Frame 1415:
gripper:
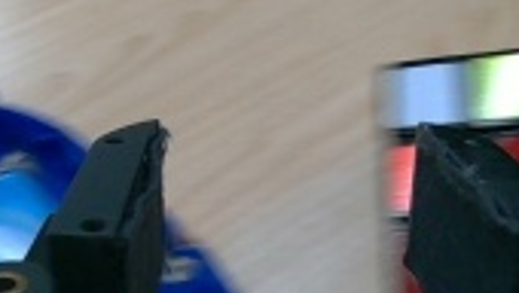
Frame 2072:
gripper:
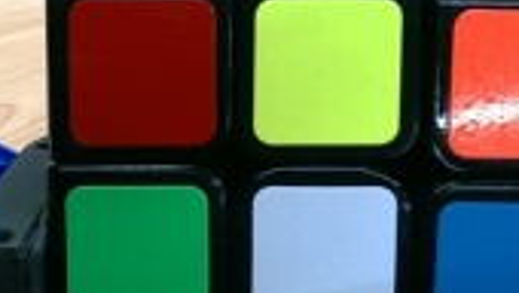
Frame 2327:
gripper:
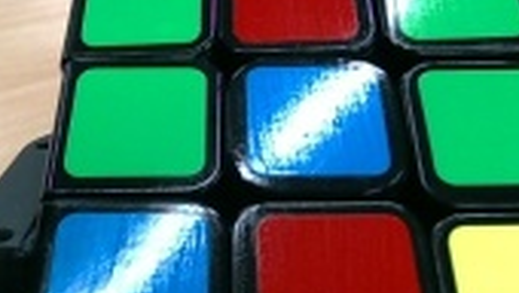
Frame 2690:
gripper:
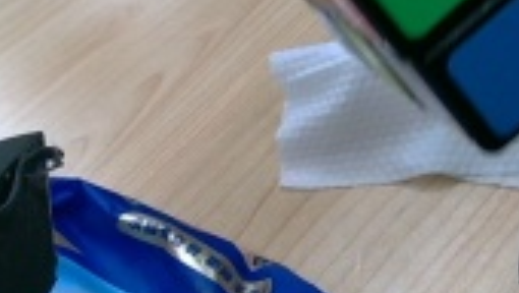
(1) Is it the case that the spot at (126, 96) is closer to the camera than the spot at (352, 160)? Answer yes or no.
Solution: No.
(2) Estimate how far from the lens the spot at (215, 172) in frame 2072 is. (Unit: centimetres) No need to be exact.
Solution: 7
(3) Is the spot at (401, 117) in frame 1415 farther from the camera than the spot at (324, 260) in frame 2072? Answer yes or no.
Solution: Yes.
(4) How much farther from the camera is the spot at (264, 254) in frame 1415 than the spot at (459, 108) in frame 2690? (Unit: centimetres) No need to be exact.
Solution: 18
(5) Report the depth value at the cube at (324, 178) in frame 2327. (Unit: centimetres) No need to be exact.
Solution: 7
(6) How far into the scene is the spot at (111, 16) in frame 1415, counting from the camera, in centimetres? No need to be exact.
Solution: 36
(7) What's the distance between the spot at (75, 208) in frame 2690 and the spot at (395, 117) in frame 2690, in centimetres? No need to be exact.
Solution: 13
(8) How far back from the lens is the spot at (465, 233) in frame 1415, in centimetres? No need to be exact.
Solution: 9
